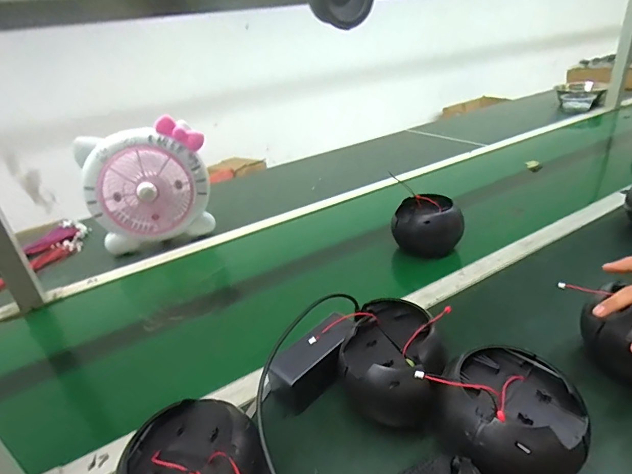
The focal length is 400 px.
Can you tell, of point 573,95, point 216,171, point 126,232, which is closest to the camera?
point 126,232

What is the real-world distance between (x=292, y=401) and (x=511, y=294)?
1.268 feet

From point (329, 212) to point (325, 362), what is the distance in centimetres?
60.6

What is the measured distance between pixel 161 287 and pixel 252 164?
5.434ft

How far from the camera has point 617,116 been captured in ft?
4.951

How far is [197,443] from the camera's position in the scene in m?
0.376

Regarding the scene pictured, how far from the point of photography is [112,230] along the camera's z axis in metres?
0.970

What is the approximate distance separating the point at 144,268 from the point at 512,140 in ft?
3.852

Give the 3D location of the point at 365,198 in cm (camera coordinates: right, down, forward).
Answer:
(13.6, -10.5, 108.8)

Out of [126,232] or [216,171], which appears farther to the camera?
[216,171]

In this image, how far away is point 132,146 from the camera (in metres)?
0.910

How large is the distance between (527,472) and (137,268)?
0.791 m

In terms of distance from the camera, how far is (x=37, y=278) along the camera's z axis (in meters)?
0.908

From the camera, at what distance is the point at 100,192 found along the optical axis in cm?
89.3

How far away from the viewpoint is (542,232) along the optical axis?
0.766m

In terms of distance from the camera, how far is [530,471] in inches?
14.04

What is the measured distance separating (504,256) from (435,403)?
1.289 feet

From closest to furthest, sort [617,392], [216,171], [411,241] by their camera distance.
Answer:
1. [617,392]
2. [411,241]
3. [216,171]

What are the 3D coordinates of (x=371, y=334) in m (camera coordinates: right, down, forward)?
(0.066, 0.115, 0.470)

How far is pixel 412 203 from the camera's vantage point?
2.583 feet

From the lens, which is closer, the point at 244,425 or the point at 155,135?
the point at 244,425

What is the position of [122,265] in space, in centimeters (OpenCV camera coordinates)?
(-43.5, 6.4, 90.0)
